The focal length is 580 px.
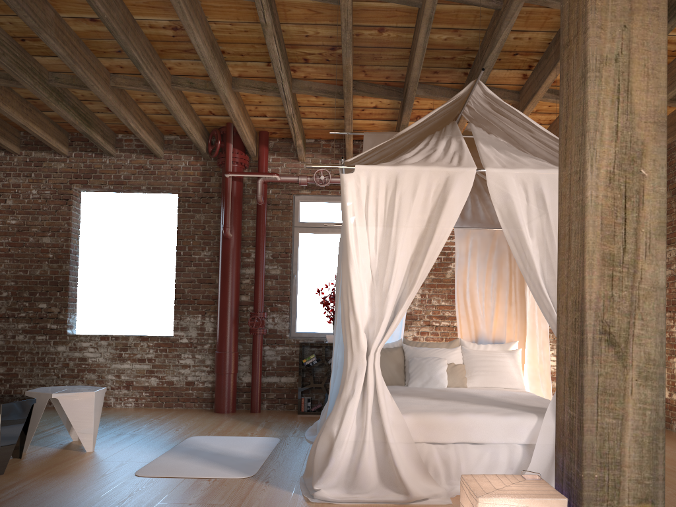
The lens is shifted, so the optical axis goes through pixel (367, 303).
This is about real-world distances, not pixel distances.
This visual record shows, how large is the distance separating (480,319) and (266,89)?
3140mm

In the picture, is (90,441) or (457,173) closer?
(457,173)

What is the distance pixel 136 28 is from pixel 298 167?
2775 mm

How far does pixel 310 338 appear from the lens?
7.28 metres

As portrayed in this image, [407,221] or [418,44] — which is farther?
[418,44]

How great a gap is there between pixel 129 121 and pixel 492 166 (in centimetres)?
420

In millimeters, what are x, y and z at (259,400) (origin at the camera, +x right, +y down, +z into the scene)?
(-1276, 1146, 6915)

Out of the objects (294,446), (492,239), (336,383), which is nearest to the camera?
(294,446)

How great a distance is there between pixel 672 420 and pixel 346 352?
4304 mm

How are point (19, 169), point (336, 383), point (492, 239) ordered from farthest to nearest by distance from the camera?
point (19, 169), point (492, 239), point (336, 383)

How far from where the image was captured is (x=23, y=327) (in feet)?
23.3

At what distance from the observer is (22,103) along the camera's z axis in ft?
20.3

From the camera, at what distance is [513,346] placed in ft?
19.4

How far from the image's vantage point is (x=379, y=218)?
12.3ft

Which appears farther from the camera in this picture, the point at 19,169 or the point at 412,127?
the point at 19,169

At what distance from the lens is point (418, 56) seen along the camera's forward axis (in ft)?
15.4

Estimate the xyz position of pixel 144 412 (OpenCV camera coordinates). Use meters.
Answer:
(-2.58, 1.27, 6.76)

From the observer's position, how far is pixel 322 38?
4.94 meters

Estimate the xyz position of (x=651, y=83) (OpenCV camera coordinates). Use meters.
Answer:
(1.00, -0.77, 2.05)

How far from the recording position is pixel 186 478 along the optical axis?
399 cm

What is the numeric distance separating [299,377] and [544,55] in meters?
4.23

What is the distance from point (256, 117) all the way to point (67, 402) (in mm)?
3700

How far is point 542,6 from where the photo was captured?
4426mm
